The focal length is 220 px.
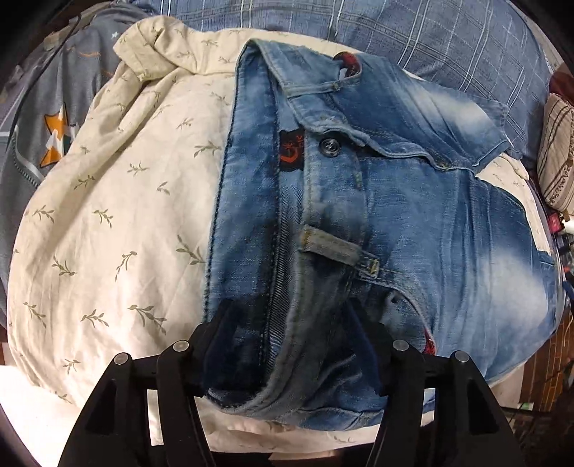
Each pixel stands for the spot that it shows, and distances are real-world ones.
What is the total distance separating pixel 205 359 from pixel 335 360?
3.69 inches

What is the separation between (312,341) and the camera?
122mm

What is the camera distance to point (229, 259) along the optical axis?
13.6 cm

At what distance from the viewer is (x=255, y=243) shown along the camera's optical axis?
14.3cm

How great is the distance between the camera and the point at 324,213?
0.153m

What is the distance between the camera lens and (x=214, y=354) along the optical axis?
3.00 inches

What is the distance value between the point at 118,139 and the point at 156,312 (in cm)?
22.1

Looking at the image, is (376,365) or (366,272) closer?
(376,365)

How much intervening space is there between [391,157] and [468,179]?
12.4cm

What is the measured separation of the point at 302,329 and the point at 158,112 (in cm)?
30.6

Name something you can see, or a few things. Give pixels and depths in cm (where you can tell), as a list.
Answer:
- cream leaf-print cloth (107, 216): 15.9 cm
- striped cushion (560, 151)
- grey star-print cover (53, 144)

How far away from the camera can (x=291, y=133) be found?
0.181m

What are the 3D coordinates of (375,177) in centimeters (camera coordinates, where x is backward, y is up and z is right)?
(-18.0, 5.5, 8.0)

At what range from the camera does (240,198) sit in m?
0.152

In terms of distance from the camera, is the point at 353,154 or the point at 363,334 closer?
the point at 363,334

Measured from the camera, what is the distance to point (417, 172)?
19.0 cm

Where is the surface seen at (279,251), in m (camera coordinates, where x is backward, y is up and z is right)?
(-0.142, -0.008, -0.004)

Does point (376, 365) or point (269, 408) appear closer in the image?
point (376, 365)
